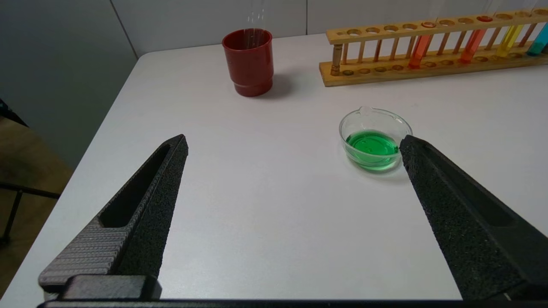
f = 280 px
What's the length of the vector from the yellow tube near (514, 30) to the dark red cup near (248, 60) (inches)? about 17.2 in
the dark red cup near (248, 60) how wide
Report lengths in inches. about 2.8 in
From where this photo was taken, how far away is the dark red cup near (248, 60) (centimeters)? about 42.9 cm
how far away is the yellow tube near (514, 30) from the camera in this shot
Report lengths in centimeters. about 44.8 cm
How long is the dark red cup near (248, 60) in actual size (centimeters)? about 11.4 cm
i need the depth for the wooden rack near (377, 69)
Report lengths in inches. about 19.5 in
